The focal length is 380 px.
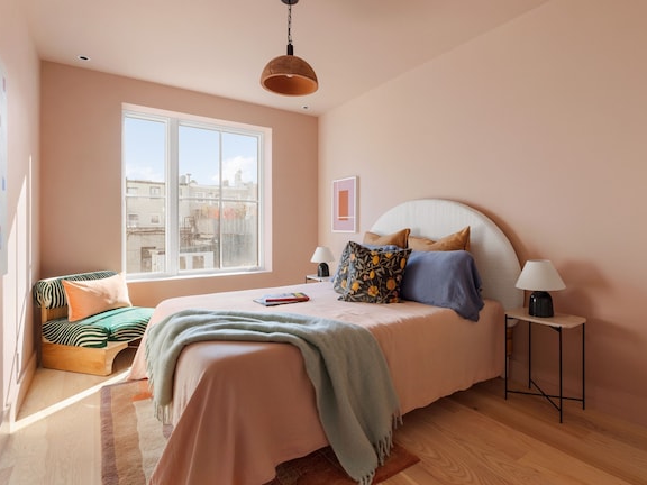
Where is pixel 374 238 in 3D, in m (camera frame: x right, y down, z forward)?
(0.47, -0.04, 3.47)

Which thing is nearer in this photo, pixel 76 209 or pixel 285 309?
pixel 285 309

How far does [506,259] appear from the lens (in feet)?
8.84

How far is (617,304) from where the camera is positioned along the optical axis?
2.22m

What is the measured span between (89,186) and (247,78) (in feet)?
5.88

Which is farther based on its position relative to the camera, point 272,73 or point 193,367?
point 272,73

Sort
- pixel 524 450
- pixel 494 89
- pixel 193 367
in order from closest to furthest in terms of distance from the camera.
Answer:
pixel 193 367
pixel 524 450
pixel 494 89

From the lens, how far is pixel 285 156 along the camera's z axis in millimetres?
4713

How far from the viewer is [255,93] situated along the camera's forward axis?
4.12 m

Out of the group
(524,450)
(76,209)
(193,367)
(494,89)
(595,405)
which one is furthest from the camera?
(76,209)

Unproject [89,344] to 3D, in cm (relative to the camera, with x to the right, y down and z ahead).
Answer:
(-178, 78, 298)

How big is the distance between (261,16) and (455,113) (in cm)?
166

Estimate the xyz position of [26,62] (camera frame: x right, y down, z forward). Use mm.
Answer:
(-2096, -1274, 2770)

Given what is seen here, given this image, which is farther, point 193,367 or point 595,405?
point 595,405

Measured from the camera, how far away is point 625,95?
2.16 m

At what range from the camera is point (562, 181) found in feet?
8.05

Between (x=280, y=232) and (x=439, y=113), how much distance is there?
231cm

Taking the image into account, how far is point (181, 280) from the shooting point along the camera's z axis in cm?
408

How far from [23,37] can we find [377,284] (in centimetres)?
294

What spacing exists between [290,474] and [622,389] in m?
1.98

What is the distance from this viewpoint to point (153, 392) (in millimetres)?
1971

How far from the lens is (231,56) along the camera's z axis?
3.27 metres

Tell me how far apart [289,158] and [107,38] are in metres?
2.20
